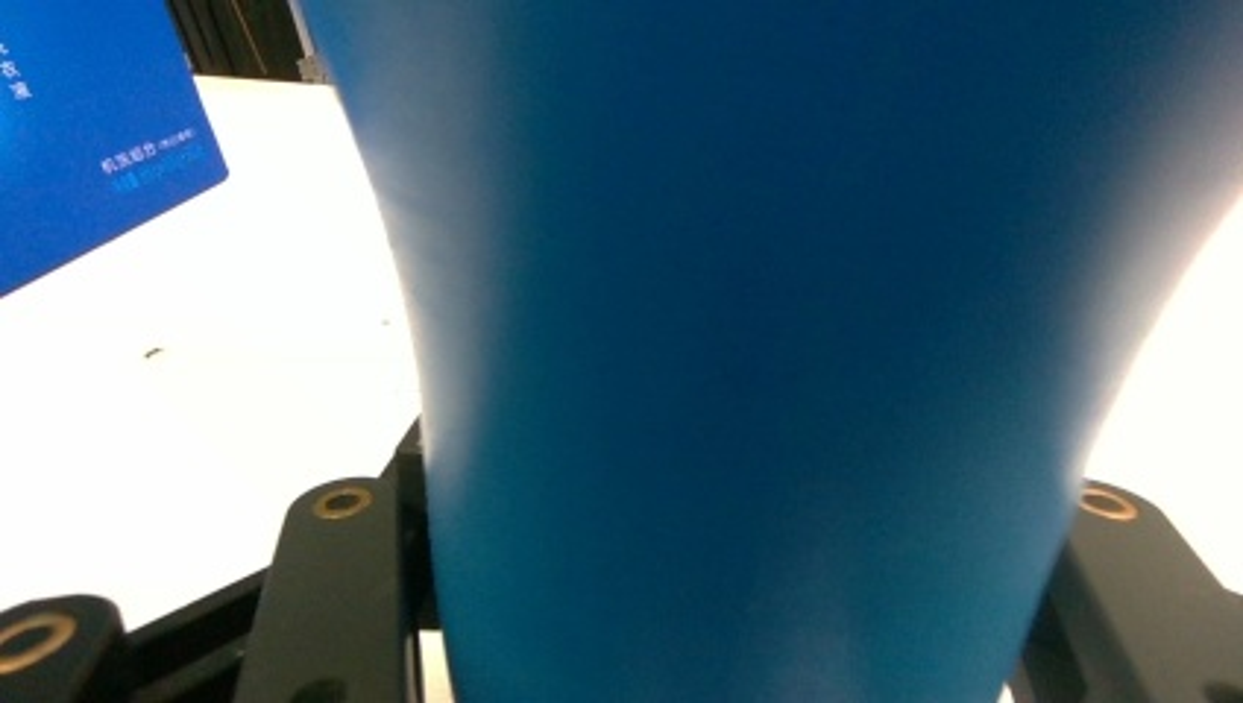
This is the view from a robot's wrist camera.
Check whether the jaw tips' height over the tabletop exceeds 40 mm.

Yes.

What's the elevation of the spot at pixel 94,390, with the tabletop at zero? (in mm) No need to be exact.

0 mm.

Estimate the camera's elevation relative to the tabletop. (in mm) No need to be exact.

130 mm.

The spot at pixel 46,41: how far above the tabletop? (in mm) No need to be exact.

77 mm.

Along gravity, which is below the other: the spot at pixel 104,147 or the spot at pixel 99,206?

The spot at pixel 99,206.

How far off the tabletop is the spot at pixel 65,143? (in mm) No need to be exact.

43 mm.

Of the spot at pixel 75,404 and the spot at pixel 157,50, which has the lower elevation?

The spot at pixel 75,404.

